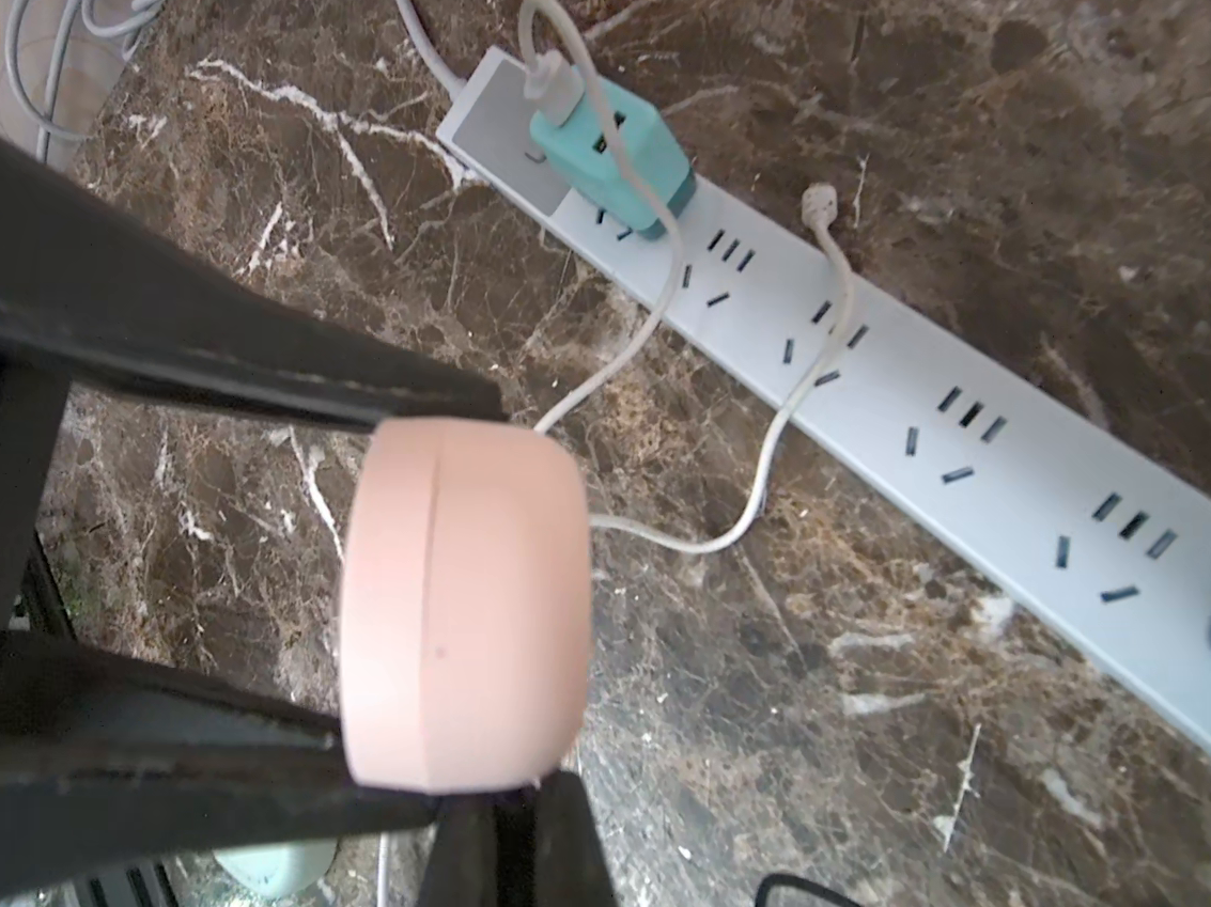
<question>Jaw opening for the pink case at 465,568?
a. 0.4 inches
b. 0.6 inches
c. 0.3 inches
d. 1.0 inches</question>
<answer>d</answer>
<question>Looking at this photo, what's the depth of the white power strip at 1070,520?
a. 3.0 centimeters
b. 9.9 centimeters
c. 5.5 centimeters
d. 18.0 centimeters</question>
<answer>d</answer>
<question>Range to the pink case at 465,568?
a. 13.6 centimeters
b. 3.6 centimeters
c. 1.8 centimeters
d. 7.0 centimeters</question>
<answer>d</answer>
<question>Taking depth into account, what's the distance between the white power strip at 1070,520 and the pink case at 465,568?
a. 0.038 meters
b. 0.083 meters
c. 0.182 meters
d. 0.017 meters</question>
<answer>c</answer>
